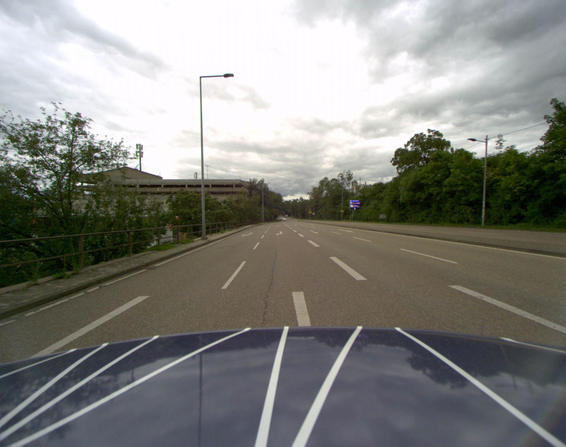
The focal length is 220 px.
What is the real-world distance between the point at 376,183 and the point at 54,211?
4722 centimetres

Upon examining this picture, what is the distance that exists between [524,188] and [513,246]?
11188mm

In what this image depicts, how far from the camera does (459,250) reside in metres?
9.12

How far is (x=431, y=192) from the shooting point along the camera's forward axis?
936 inches

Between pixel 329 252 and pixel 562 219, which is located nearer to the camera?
pixel 329 252

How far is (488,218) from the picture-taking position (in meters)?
19.3

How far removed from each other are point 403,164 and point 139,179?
77812 mm

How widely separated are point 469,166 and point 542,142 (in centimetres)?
490

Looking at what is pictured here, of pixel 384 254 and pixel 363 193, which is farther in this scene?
pixel 363 193

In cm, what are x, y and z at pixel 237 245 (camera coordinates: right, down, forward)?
(-282, 136, 1375)

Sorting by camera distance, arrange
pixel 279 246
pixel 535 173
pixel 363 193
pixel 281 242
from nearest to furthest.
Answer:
pixel 279 246, pixel 281 242, pixel 535 173, pixel 363 193

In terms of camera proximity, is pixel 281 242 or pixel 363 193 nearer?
pixel 281 242

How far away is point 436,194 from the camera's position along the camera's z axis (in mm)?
23184

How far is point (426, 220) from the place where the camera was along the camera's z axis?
89.6ft

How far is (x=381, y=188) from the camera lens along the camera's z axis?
4284 cm

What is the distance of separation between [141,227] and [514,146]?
28959 mm

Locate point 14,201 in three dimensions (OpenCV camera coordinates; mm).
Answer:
(-7621, -634, 6317)

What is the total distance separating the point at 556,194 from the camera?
14.3 m

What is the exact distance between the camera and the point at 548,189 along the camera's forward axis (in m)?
14.6

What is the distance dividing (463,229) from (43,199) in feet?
85.8

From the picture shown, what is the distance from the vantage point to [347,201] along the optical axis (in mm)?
62696

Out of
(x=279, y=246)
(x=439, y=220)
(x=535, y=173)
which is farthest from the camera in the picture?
(x=439, y=220)

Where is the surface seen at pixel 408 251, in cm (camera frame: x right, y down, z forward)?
(561, 123, 958)
